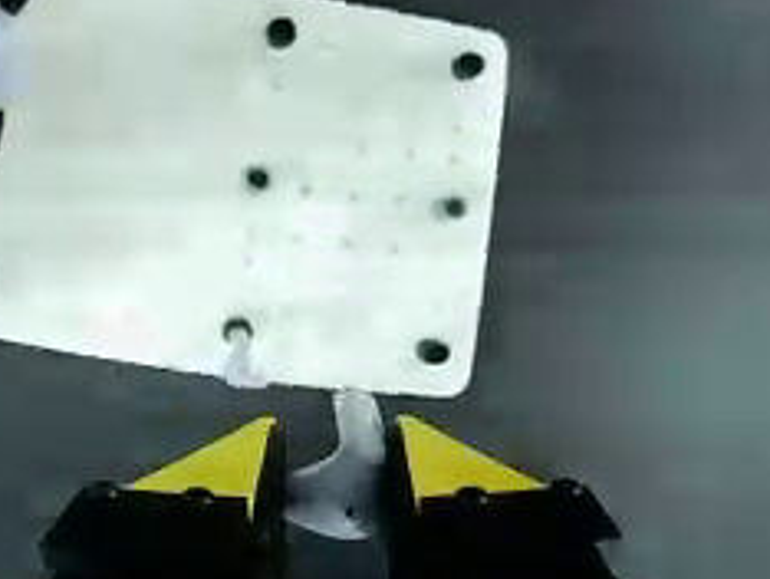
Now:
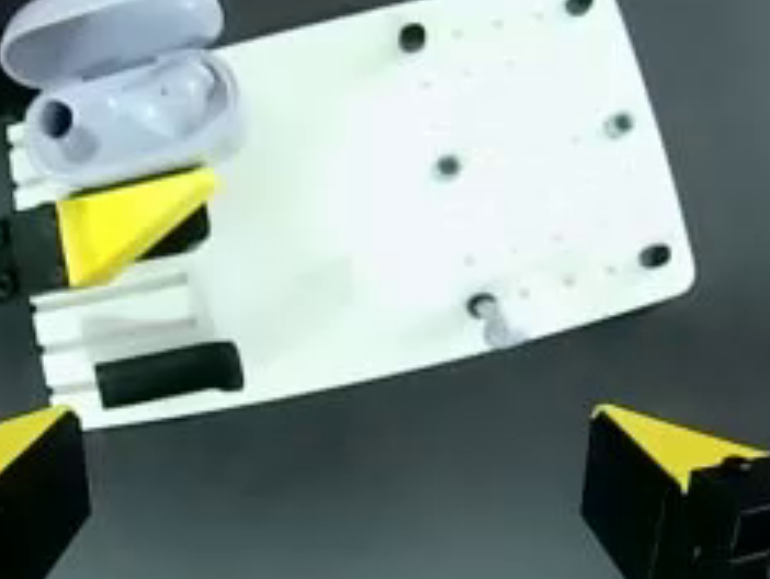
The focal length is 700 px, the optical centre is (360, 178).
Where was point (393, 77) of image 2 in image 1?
[246, 64]
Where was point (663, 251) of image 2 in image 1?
[442, 350]
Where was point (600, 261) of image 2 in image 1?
[374, 334]
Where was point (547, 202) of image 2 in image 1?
[345, 255]
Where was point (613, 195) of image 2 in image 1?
[414, 274]
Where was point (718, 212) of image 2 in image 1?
[517, 332]
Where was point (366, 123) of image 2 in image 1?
[197, 101]
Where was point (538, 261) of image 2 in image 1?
[310, 309]
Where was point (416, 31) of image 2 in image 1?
[286, 27]
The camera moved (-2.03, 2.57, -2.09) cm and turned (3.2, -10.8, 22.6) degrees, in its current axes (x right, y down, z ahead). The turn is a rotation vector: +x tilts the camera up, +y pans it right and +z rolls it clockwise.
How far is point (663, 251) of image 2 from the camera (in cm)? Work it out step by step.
In image 1: (442, 350)
Lens distortion: too large to triangulate
Depth: about 28.0 cm
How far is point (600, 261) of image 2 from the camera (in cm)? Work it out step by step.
In image 1: (374, 334)
Lens distortion: too large to triangulate
Depth: about 29.0 cm
